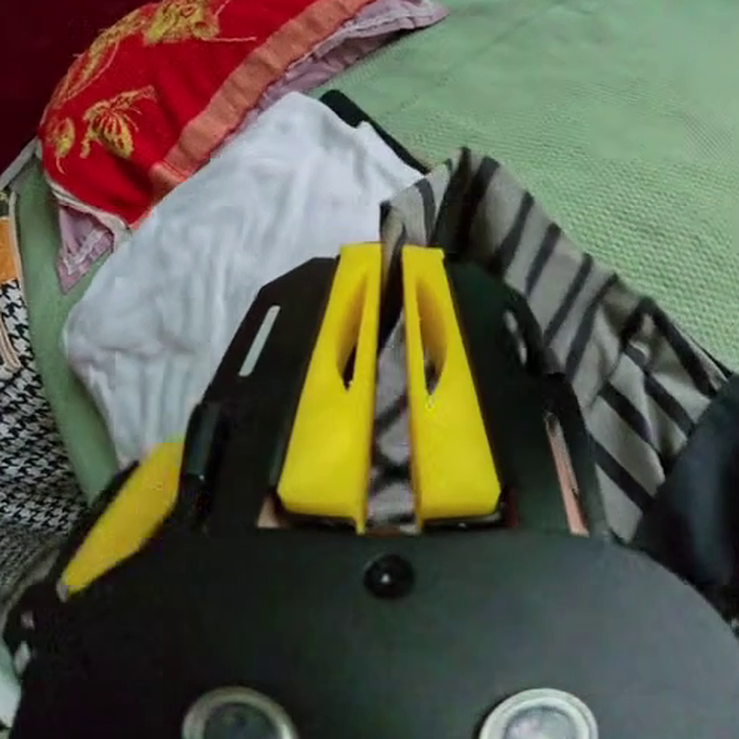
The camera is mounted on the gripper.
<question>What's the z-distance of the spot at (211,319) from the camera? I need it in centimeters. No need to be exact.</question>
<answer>35 centimeters.</answer>
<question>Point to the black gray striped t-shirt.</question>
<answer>(636,372)</answer>
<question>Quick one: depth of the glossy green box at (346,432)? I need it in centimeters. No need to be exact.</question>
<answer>Glossy green box not found.</answer>
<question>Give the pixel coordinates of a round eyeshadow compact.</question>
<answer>Round eyeshadow compact not found.</answer>
